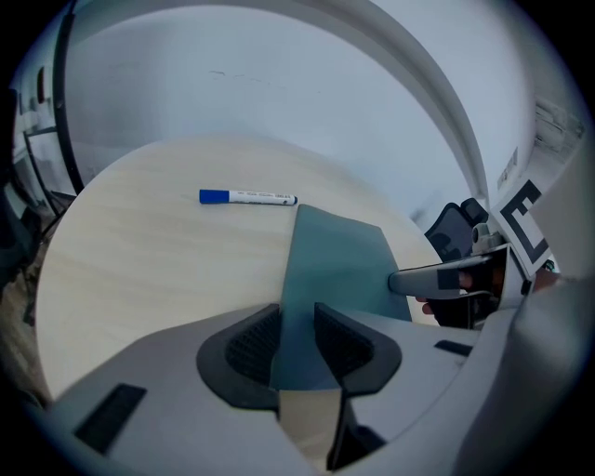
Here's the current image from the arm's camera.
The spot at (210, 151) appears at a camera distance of 29 centimeters.
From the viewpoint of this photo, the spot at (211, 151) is 29 centimeters away.
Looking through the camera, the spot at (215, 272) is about 12 centimeters away.
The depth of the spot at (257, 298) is 12 centimeters.
